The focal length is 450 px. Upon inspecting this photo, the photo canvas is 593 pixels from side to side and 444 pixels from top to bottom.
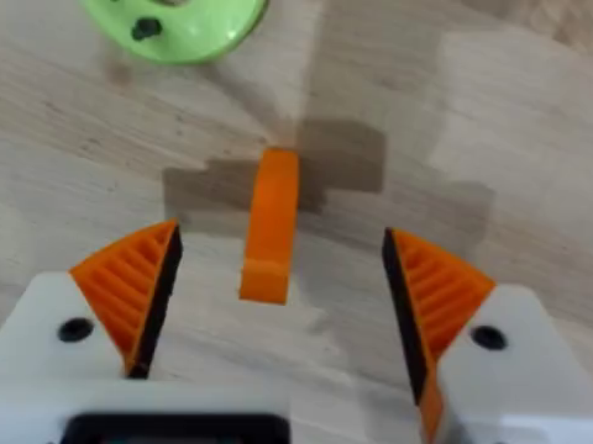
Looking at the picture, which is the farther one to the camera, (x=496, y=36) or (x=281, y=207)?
(x=496, y=36)

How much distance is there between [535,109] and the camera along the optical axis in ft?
0.790

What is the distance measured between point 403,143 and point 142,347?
169mm

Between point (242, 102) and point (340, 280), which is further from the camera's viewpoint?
point (340, 280)

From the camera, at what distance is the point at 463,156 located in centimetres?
25.1

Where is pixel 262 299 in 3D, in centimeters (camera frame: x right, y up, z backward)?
(-1.4, -3.1, -18.3)

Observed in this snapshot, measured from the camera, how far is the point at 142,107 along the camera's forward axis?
0.777ft

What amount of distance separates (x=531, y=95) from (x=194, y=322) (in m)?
0.236

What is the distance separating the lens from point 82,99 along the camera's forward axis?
23.4 cm

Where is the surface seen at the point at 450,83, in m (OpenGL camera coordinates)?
(0.078, 0.071, -0.235)

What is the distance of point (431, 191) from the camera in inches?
10.22

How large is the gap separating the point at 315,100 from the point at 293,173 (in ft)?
0.157

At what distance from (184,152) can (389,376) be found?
204mm

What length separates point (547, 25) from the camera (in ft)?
0.734

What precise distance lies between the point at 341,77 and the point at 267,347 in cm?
18.0

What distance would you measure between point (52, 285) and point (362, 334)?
19.9cm

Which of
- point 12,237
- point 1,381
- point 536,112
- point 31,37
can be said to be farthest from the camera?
point 12,237

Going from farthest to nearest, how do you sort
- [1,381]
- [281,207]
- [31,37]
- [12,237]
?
[12,237]
[31,37]
[281,207]
[1,381]

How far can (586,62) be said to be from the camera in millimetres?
231

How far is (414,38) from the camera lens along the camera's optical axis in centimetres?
22.5

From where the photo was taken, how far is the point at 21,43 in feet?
0.727

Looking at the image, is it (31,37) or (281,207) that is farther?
(31,37)

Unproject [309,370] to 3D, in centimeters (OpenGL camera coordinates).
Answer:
(0.9, -10.3, -31.4)
